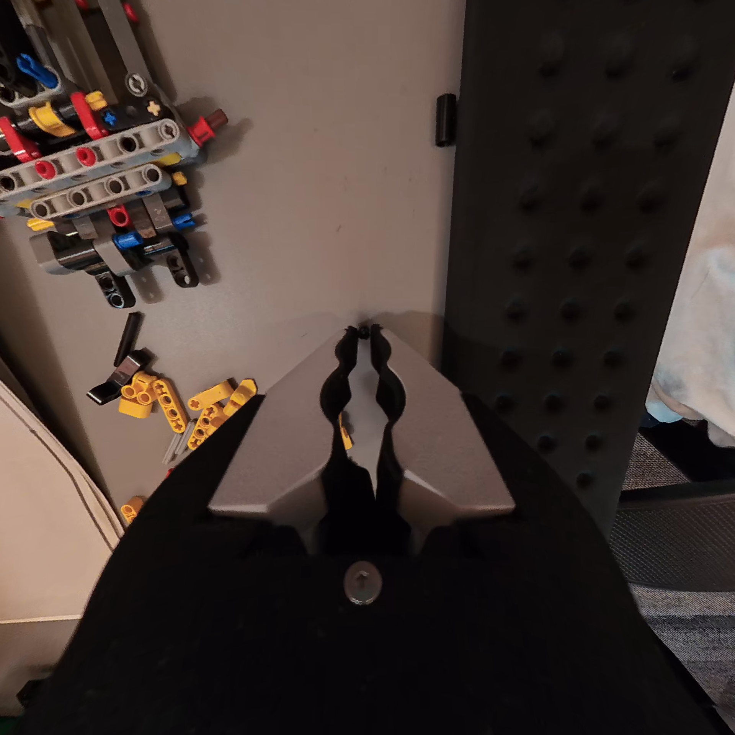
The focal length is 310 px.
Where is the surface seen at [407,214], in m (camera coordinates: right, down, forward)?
(0.018, -0.070, 0.142)

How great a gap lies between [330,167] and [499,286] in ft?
0.297

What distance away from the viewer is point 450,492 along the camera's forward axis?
0.221ft

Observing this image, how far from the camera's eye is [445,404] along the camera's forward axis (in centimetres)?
9.2

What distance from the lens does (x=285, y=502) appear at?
0.065 meters

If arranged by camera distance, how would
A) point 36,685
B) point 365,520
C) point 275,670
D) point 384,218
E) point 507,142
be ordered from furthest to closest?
point 36,685 > point 365,520 > point 384,218 > point 507,142 > point 275,670

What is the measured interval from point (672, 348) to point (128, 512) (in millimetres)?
334

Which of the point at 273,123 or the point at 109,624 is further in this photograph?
the point at 273,123

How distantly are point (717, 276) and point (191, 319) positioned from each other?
0.861ft

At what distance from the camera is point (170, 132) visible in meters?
0.116

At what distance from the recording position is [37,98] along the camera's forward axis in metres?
0.108

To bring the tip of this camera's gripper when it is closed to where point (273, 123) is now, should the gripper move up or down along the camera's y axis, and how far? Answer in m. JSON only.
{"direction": "up", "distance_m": 0.090}

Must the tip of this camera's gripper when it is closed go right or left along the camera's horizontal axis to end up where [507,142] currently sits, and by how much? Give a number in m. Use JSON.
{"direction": "right", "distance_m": 0.053}

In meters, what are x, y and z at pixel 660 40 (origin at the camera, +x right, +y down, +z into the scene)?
(0.101, -0.113, 0.107)

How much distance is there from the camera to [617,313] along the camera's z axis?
0.440ft

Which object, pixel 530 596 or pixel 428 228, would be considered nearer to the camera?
pixel 530 596

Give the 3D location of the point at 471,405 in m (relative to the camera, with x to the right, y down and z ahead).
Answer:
(0.031, 0.011, 0.092)

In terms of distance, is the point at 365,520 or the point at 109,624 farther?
the point at 365,520

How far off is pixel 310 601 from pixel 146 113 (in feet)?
0.520

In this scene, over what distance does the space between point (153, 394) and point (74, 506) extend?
9.7cm

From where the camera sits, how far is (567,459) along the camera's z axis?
0.507ft

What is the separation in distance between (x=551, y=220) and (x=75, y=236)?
0.663 ft

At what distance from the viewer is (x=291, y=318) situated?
6.17 inches

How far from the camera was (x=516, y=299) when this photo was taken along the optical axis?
0.435ft

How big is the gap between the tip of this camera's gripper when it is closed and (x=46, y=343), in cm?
16.7

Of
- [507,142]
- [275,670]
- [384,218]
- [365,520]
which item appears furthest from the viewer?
[365,520]

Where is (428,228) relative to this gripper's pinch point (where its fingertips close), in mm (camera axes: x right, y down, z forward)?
(28, -50, -9)
